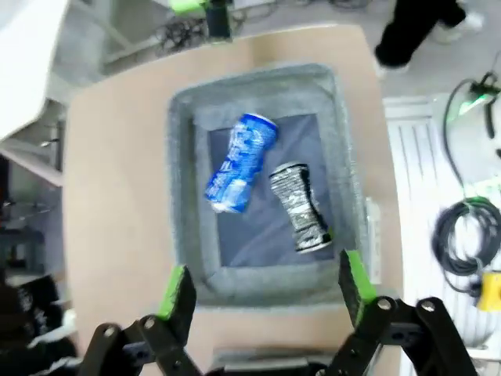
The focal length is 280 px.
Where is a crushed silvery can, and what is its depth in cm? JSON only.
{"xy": [300, 207], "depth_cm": 34.1}
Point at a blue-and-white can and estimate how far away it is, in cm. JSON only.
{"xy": [239, 163], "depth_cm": 35.8}
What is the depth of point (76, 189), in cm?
48.7
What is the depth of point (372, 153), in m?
0.368
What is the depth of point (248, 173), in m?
0.359
